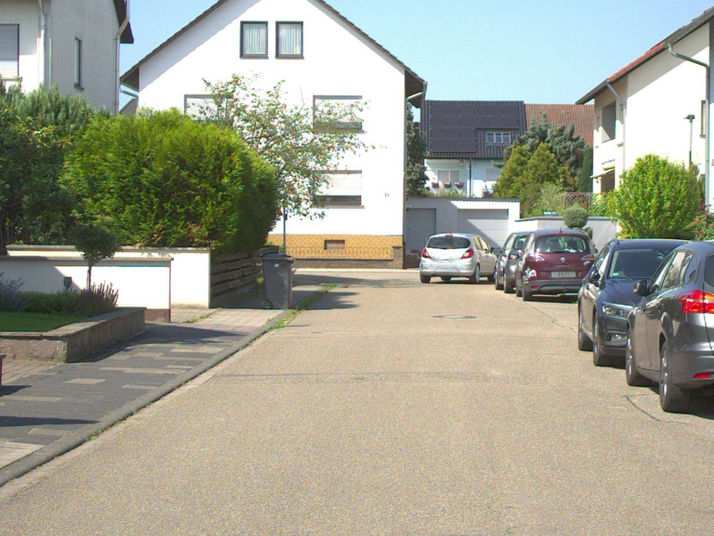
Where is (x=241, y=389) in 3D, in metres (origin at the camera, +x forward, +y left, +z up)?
(17.86, 1.11, -1.17)

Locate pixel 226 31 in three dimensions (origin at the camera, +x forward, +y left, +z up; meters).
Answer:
(69.97, 4.96, 8.92)

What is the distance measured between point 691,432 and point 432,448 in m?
2.54

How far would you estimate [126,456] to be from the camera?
41.5 feet

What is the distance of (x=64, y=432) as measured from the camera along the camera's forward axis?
13902 mm

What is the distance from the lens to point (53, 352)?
20525 millimetres

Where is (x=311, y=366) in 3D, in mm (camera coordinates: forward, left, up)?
(20830, 511, -1102)

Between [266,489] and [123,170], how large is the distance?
81.1 ft

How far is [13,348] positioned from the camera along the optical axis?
2052 centimetres

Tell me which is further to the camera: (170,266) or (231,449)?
(170,266)

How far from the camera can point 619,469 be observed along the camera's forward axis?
39.4ft

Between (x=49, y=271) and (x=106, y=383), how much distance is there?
11351 millimetres

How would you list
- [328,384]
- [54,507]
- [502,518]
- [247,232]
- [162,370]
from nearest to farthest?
[502,518] → [54,507] → [328,384] → [162,370] → [247,232]

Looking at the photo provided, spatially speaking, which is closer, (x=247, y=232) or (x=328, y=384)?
(x=328, y=384)

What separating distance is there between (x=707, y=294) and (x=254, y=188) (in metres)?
20.6

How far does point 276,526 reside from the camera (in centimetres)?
960

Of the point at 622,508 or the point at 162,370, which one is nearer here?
the point at 622,508

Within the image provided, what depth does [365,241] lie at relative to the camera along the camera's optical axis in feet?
230

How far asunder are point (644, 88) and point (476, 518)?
61.3 metres

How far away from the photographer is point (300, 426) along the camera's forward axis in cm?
1454

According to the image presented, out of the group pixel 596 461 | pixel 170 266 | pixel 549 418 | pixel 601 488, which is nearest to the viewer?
pixel 601 488

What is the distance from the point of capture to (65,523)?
32.2ft

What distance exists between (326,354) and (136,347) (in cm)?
236
